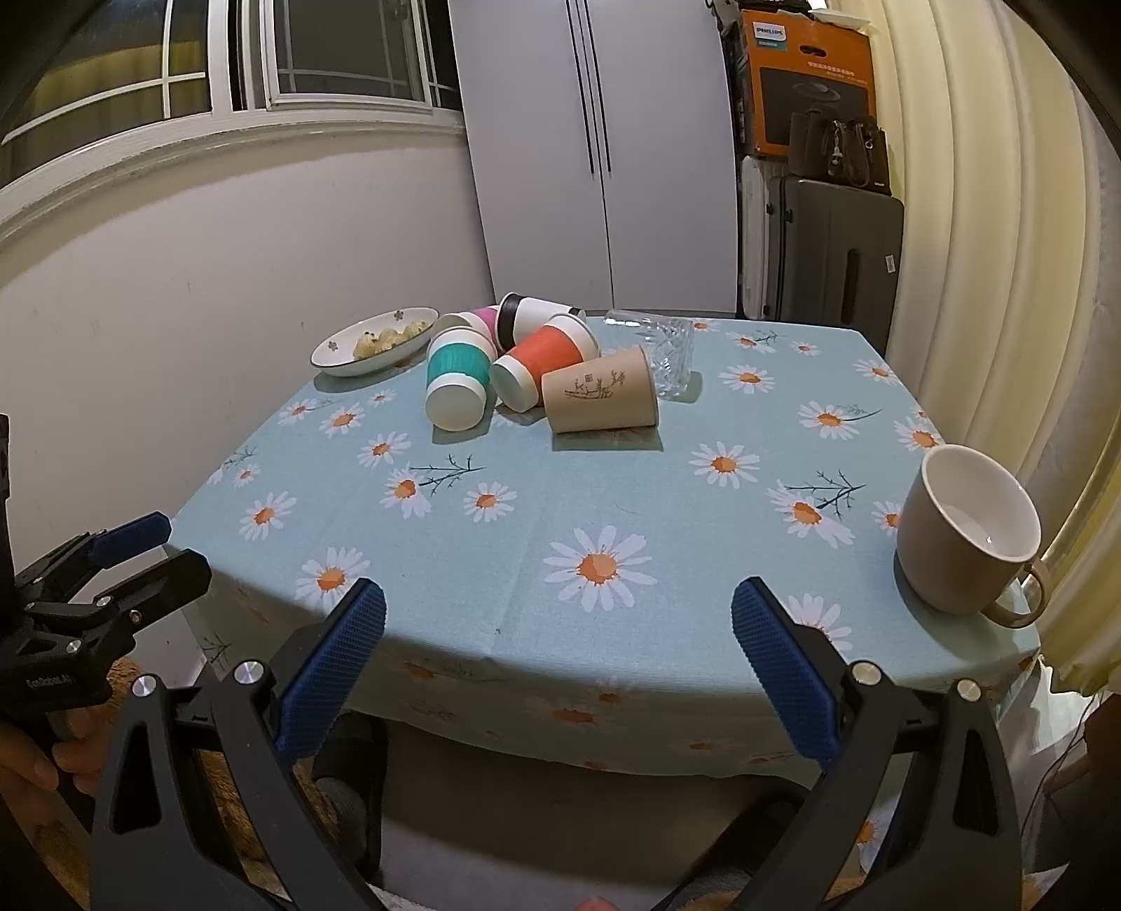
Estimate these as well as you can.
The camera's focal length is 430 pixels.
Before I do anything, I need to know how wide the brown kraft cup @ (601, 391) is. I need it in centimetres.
About 5.7 cm.

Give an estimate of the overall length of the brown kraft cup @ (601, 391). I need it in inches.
About 3.5 in, I think.

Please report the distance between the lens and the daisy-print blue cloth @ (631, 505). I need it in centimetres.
29.3 cm from the camera.

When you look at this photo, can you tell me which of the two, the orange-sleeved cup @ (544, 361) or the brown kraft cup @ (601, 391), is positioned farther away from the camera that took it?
That would be the orange-sleeved cup.

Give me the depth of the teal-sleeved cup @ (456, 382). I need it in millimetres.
It's about 363 mm away.

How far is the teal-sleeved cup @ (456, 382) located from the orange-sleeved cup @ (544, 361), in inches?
That's roughly 3.2 in.

